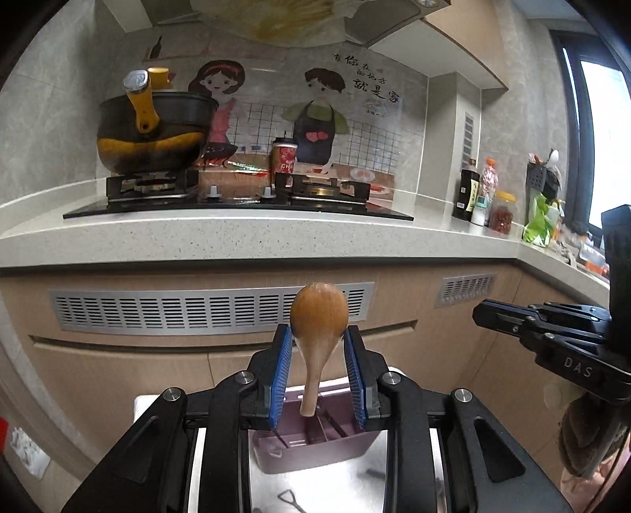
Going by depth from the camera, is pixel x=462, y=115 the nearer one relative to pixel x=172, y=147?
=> No
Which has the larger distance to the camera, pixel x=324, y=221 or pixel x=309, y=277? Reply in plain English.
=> Pixel x=309, y=277, it's more distant.
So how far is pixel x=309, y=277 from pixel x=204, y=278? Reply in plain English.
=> Somewhere around 15.6 cm.
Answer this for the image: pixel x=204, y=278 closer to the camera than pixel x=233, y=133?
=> Yes
